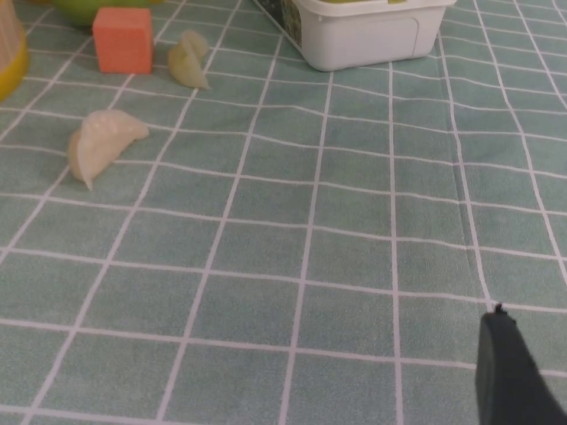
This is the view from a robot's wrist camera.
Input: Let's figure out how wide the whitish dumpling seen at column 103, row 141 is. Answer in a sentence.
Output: To fit around the whitish dumpling seen at column 103, row 141, the fingers should spread 29 millimeters.
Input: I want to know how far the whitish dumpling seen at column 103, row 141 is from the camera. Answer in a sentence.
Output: Measured from the camera, the whitish dumpling seen at column 103, row 141 is 309 millimeters away.
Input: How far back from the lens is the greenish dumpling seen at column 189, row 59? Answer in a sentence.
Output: From the look of it, the greenish dumpling seen at column 189, row 59 is 389 millimeters from the camera.
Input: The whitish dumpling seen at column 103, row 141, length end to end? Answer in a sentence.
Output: In the real world, the longest dimension of the whitish dumpling seen at column 103, row 141 is about 49 millimeters.
